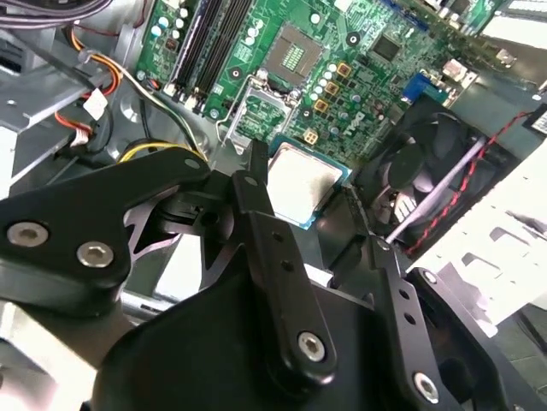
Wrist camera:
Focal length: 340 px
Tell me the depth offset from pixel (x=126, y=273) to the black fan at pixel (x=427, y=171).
16.3 centimeters
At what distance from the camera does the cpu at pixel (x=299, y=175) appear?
14.7 centimeters
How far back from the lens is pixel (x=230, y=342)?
6.5 centimeters
